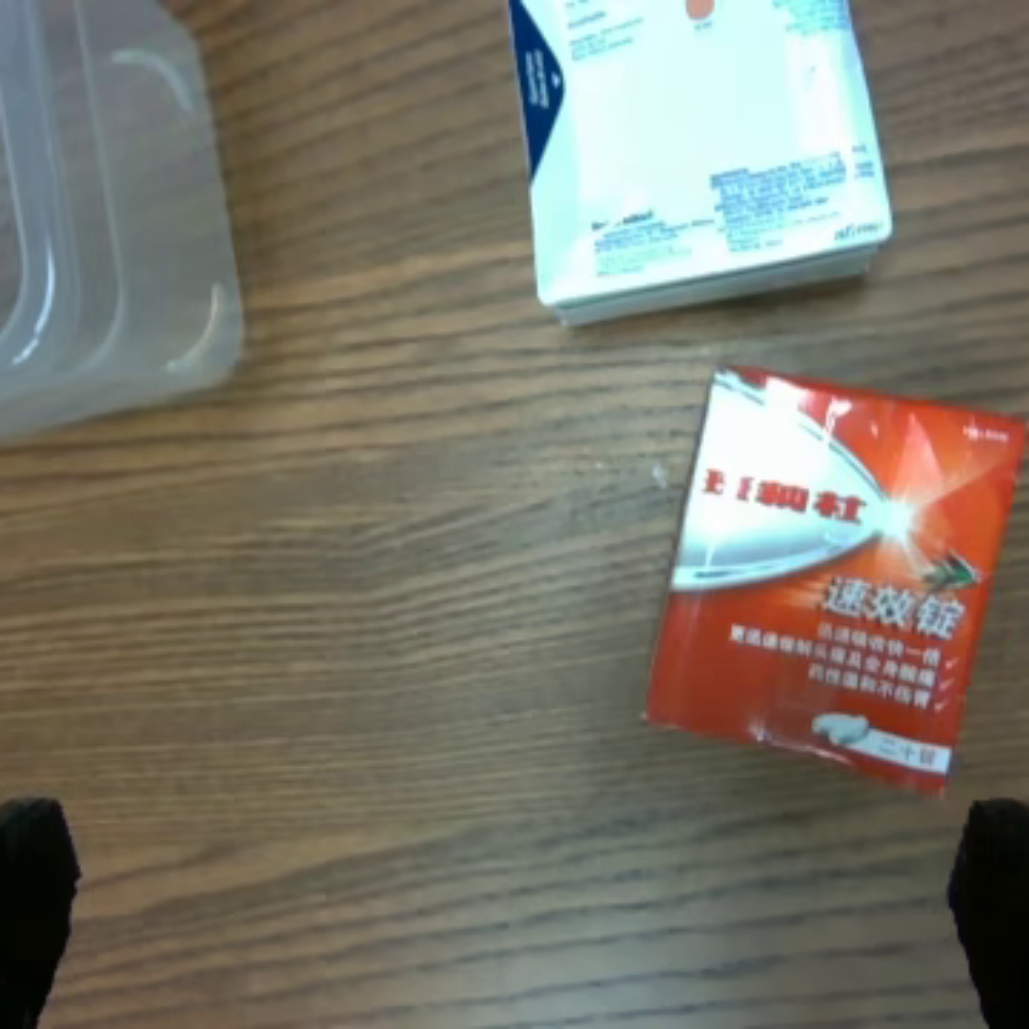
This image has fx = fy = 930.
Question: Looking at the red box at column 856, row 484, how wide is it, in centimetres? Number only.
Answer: 6.7

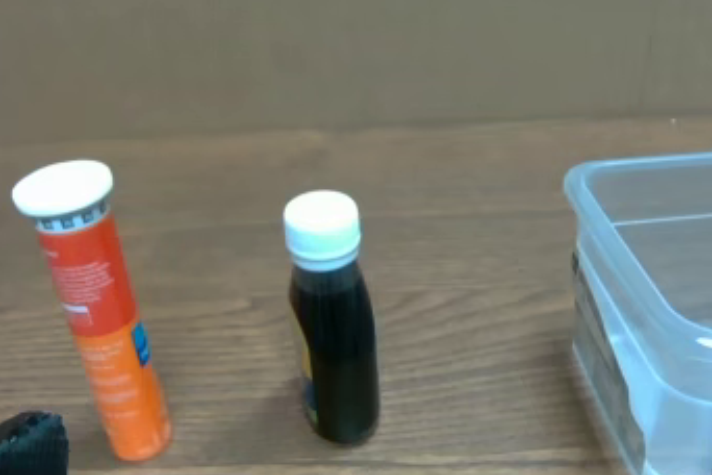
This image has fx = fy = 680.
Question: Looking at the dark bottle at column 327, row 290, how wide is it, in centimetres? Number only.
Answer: 3.2

